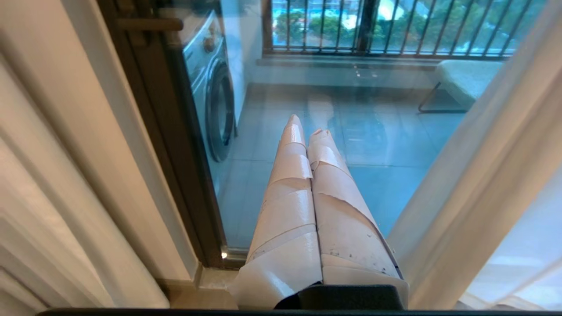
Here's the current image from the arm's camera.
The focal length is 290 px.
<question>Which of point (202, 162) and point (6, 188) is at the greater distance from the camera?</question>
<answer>point (202, 162)</answer>
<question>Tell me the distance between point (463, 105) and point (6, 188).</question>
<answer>about 101.1 cm</answer>
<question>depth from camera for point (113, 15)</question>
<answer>about 54.6 cm</answer>
